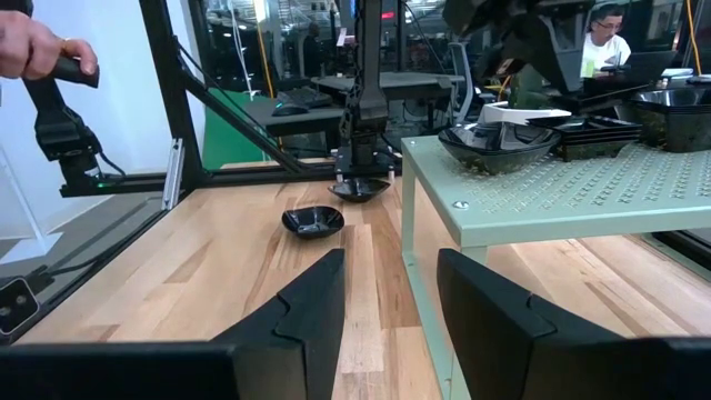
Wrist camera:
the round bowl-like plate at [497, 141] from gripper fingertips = 199 millimeters
